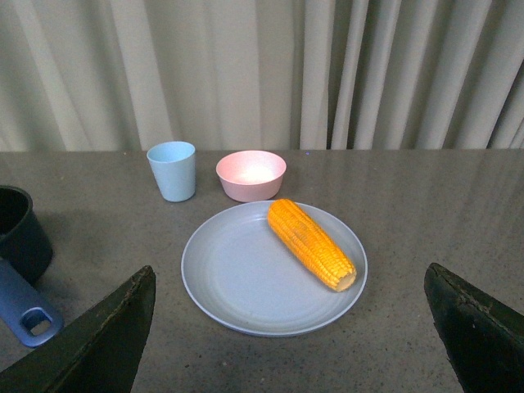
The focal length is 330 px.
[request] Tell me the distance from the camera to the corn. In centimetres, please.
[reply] The z-distance from the camera to the corn is 39.4cm.
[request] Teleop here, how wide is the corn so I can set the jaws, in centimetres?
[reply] Side to side, the width of the corn is about 4.7cm.
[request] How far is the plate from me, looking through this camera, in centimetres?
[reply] The z-distance from the camera to the plate is 40.5cm.
